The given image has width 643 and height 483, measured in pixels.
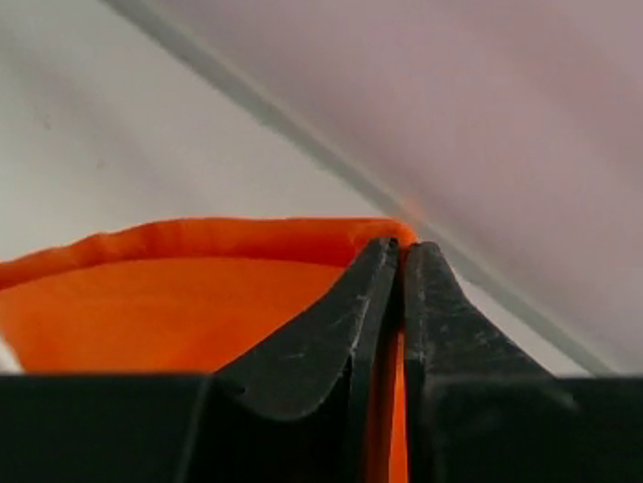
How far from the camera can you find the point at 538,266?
0.798 m

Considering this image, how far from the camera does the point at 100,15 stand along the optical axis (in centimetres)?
66.9

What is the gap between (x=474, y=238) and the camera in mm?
801

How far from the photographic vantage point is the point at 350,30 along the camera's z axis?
0.641 metres

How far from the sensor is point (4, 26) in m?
0.618

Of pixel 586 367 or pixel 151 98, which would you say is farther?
pixel 586 367

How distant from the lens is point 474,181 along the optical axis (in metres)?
0.733

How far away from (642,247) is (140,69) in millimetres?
524

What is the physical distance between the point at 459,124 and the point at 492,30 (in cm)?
11.7

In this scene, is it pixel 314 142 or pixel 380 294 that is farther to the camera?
pixel 314 142

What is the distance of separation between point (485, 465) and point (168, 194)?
630 mm

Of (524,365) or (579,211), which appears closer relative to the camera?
(524,365)

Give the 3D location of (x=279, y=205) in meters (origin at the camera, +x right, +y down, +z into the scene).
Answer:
(-0.039, -0.035, 0.702)

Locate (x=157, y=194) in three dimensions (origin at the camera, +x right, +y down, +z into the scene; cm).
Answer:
(-13.7, -4.1, 64.0)

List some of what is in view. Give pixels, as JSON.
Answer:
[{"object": "orange cloth", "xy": [166, 284]}]

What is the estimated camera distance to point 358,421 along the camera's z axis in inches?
3.26

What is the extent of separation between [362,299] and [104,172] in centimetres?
54.8

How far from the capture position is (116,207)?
618 mm
